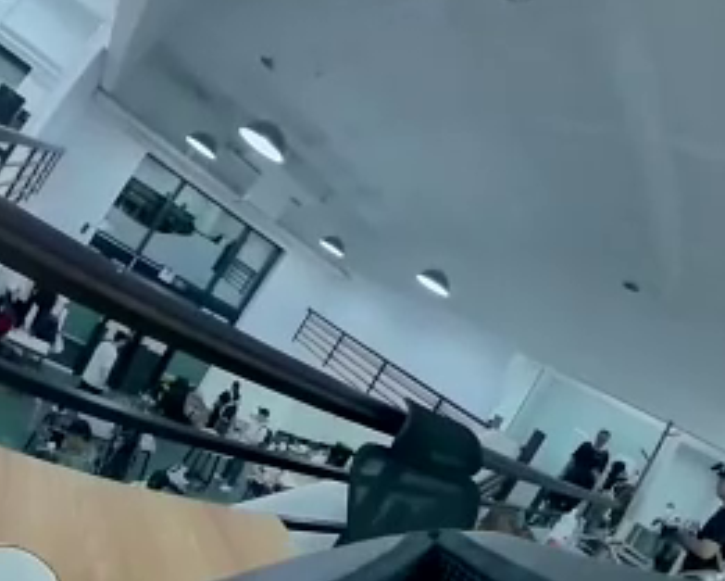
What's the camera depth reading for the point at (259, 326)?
24.1 ft
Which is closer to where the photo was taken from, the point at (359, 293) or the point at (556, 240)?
The point at (556, 240)
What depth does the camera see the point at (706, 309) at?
13.1 ft
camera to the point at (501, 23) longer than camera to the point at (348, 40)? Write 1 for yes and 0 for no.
0
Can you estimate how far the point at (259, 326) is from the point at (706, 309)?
22.1 ft
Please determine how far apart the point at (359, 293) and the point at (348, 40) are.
13.3 ft
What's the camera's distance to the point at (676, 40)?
6.7 ft
